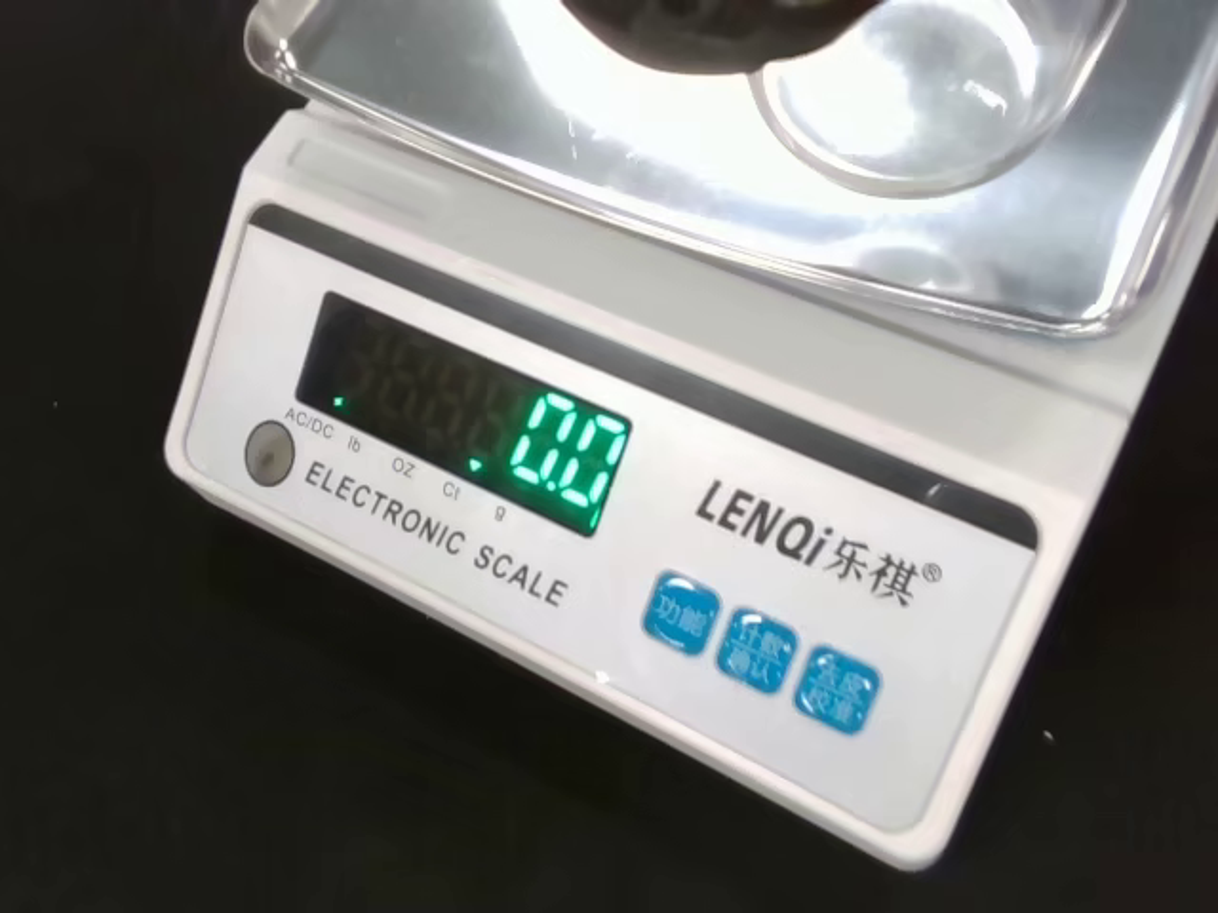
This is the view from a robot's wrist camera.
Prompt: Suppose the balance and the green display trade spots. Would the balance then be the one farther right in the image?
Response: No

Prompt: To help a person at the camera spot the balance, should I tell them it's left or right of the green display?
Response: Right

